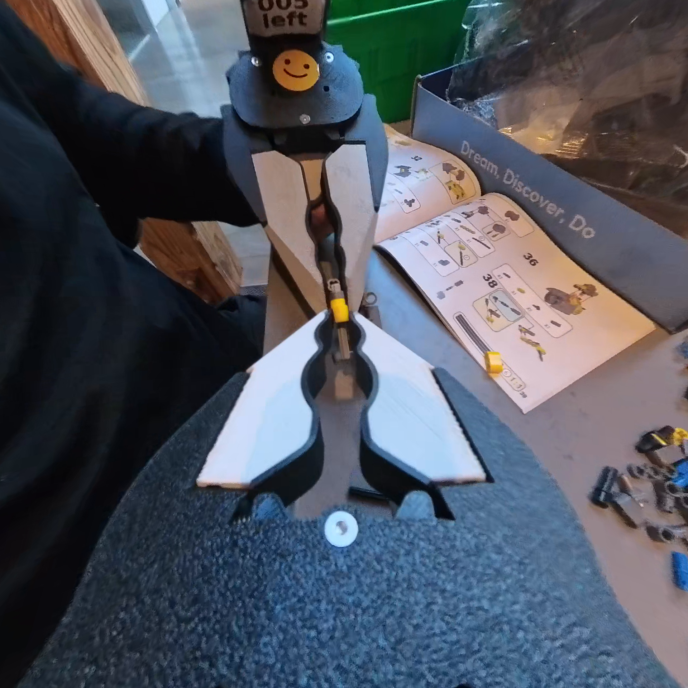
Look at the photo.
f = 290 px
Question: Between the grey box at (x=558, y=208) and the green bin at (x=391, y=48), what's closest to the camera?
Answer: the grey box

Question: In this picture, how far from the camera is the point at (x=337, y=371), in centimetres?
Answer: 21.1 cm

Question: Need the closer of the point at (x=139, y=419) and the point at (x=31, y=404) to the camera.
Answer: the point at (x=31, y=404)

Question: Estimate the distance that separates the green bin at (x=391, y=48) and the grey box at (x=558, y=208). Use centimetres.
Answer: 25.1 cm

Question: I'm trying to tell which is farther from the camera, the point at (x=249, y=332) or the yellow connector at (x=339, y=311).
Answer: the point at (x=249, y=332)

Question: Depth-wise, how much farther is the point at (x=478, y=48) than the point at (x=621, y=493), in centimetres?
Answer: 10.1 cm

